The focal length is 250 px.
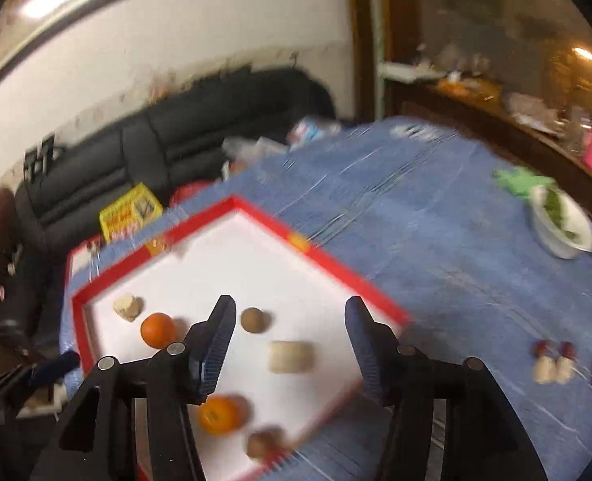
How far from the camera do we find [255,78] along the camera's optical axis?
98.7 centimetres

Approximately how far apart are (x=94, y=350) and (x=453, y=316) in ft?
1.21

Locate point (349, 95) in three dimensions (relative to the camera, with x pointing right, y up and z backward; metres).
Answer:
(0.344, 0.921, -1.355)

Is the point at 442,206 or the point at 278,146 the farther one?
the point at 278,146

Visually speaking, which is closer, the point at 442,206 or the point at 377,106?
the point at 442,206

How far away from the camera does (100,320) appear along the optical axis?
208 millimetres

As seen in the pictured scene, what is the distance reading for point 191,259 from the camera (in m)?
0.27

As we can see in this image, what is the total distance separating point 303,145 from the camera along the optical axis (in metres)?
0.47

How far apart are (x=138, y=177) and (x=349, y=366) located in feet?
3.61

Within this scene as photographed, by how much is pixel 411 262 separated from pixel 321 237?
0.11 meters

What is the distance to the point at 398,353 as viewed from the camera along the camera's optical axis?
0.242ft

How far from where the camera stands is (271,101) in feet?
3.43

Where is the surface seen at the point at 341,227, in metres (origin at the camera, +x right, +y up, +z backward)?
(0.056, 0.016, -0.300)

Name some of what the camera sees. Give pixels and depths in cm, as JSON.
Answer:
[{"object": "tray", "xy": [251, 210], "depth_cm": 30.1}]

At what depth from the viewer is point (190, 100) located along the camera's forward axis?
915 mm

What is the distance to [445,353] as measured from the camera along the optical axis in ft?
0.56

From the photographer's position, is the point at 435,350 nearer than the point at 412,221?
Yes

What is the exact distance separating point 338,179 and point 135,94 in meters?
1.20
